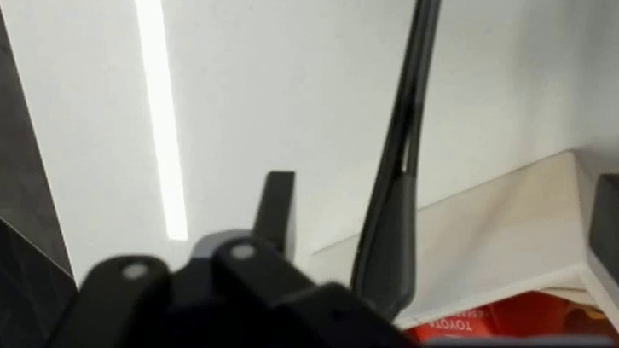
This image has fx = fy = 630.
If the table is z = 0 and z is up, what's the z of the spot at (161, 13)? roughly 0.0 cm
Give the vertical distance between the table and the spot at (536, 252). roughly 5.2 cm
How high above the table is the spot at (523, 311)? roughly 4.4 cm
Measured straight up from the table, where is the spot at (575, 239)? roughly 5.1 cm
